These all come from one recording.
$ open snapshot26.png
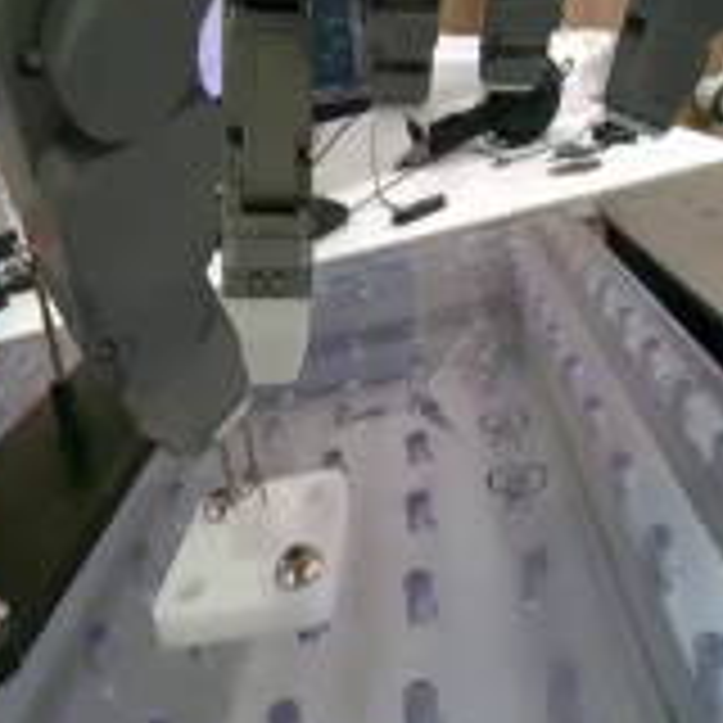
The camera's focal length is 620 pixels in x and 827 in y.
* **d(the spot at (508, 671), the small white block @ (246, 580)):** 5.7 centimetres
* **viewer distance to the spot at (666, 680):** 10.4 centimetres
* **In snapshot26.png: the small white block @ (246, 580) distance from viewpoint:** 13.7 centimetres
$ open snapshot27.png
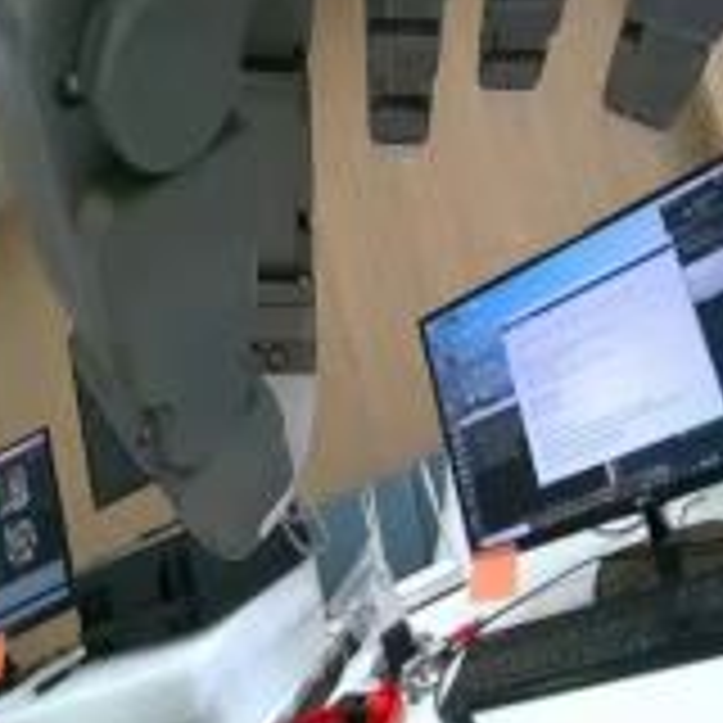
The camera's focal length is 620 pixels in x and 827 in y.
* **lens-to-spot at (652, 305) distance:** 89.6 centimetres
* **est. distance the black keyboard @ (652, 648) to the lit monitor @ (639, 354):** 32.9 centimetres
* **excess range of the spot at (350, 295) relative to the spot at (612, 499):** 209.2 centimetres
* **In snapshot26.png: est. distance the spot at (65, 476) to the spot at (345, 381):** 9.4 centimetres
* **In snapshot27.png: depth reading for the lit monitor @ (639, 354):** 90.2 centimetres
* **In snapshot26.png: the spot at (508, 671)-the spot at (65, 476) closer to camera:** the spot at (508, 671)
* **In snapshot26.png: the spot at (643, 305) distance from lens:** 21.5 centimetres
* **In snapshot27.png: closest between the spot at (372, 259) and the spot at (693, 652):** the spot at (693, 652)
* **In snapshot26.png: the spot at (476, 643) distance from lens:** 11.9 centimetres
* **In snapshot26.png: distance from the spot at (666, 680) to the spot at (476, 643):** 3.3 centimetres
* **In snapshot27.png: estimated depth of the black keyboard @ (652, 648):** 70.5 centimetres
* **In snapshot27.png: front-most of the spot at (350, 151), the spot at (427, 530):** the spot at (427, 530)
